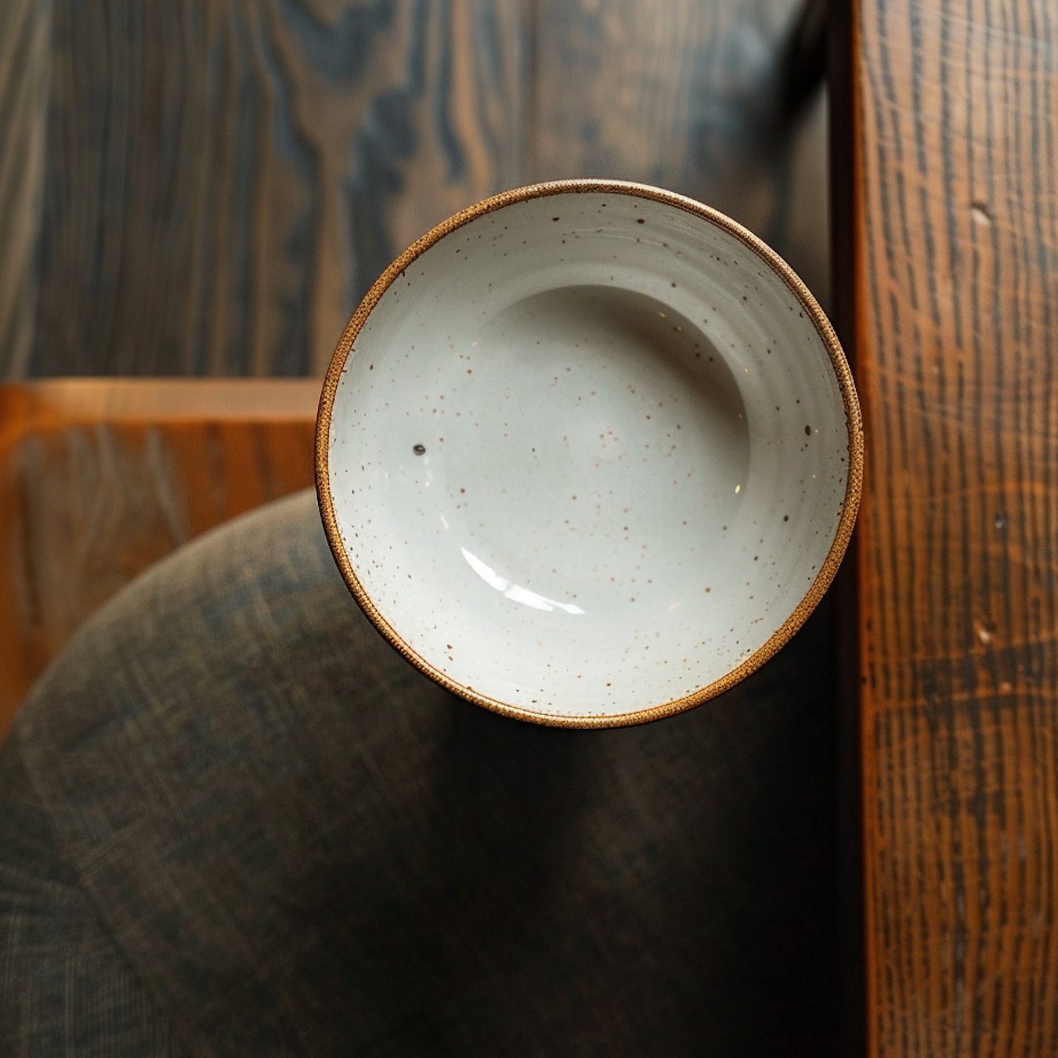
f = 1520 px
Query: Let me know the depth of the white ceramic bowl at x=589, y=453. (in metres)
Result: 0.455 metres.
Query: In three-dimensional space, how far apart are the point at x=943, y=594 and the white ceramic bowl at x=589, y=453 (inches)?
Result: 4.4 inches.
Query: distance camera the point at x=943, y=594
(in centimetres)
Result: 42.7 centimetres.
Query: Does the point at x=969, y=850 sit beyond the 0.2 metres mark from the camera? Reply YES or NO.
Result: YES.
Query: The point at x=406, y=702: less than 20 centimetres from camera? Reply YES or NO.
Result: NO.
